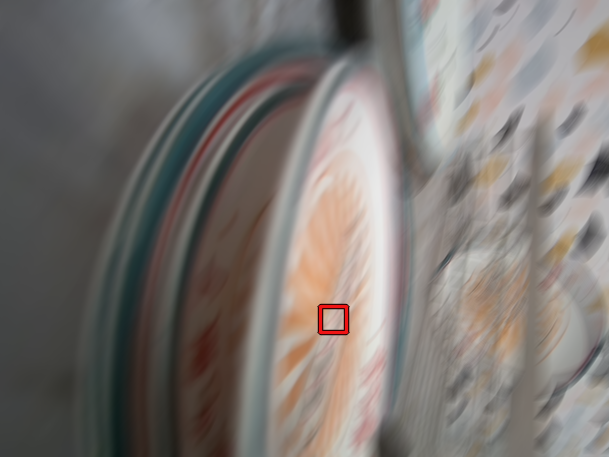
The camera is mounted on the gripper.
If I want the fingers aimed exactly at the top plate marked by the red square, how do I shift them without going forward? Right by 7 mm, then up by 6 mm
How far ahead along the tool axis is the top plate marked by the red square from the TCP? About 52 mm
